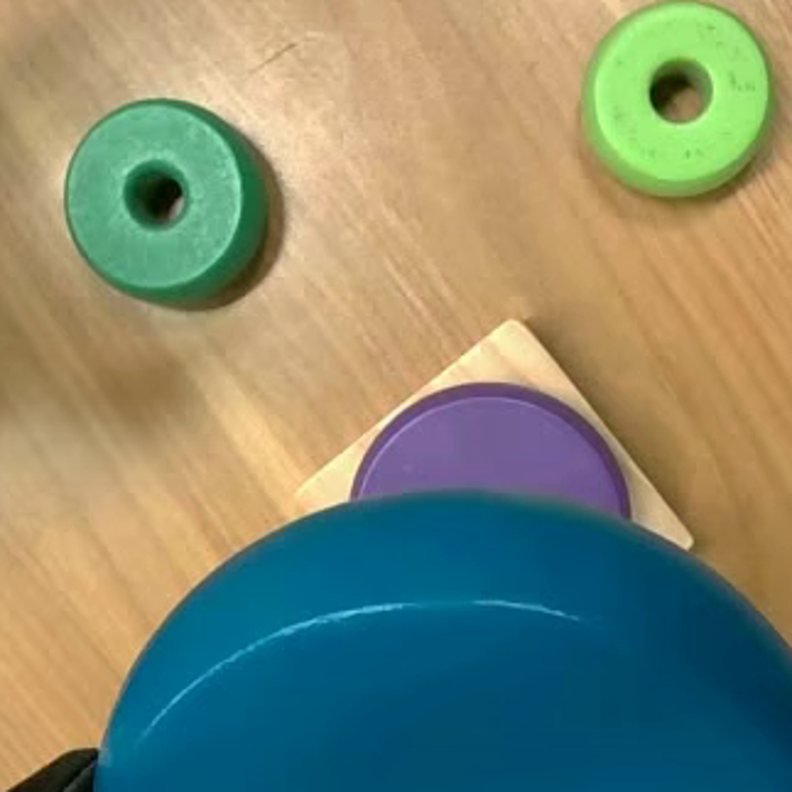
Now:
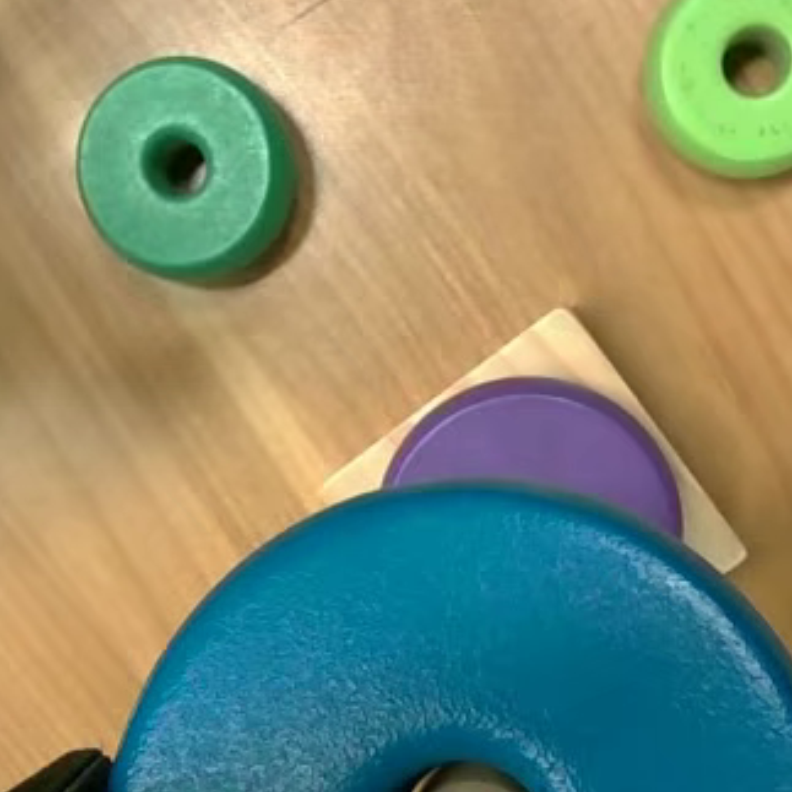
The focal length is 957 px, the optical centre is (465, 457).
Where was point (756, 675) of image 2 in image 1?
moved
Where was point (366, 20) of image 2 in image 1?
[329, 63]
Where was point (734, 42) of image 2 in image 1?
[660, 75]
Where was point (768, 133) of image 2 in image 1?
[694, 155]
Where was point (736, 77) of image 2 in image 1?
[665, 106]
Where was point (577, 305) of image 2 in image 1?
[528, 316]
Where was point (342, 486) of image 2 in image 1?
[315, 492]
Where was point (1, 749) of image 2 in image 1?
out of view
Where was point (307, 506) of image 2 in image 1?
[283, 512]
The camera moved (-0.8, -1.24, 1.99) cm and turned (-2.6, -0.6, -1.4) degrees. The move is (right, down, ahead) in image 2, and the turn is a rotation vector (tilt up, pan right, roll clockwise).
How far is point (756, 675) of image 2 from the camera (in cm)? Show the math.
Match in image 1: it moved, so can't triangulate
Depth ≈ 7.7 cm
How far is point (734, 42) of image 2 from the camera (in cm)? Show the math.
Match in image 1: (660, 75)
Lens distortion: small
Corrected for the turn = (660, 75) rotated by (2.6, 0.6, 1.4) degrees = (684, 28)
Parallax in x = 684 − 734 = -50 px
Pixels from centre = 684 − 465 = 219 px
Depth = (focal length × move right − pixels from centre × move ahead) ÷ parallax = (957 × (-0.8) − 219 × 1.99) ÷ (-50) = (-765.6 − 435.81) ÷ (-50) = -1201.41 ÷ (-50) = 24.0 cm
